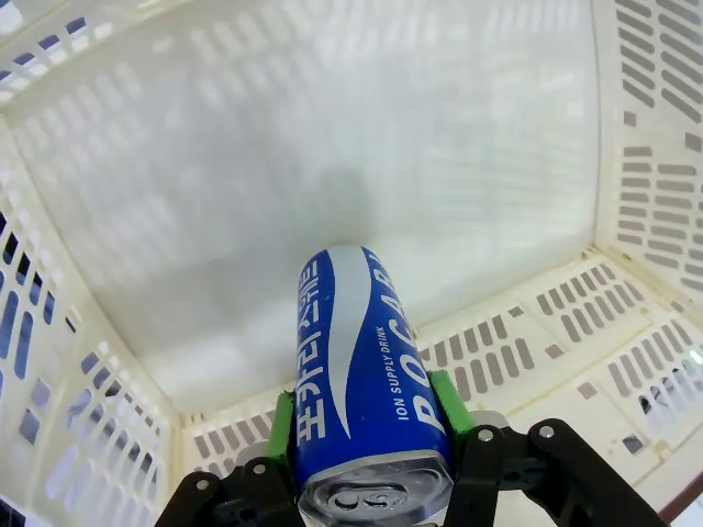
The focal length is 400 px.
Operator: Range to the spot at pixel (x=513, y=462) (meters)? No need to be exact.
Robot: about 0.09 m
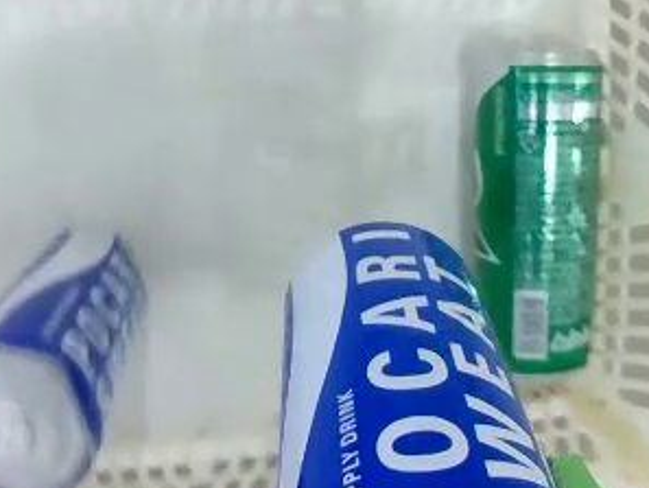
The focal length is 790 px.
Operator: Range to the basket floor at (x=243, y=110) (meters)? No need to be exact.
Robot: about 0.33 m
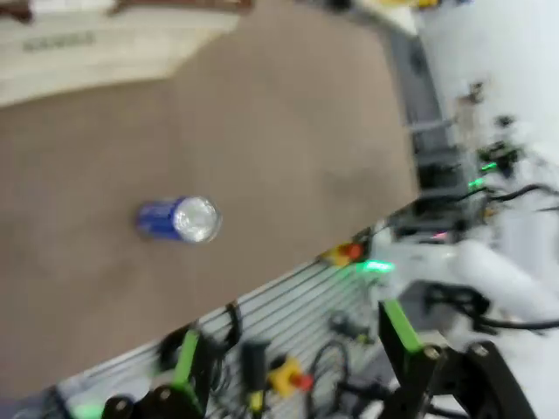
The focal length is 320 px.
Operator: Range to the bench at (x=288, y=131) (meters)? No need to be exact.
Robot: about 0.61 m
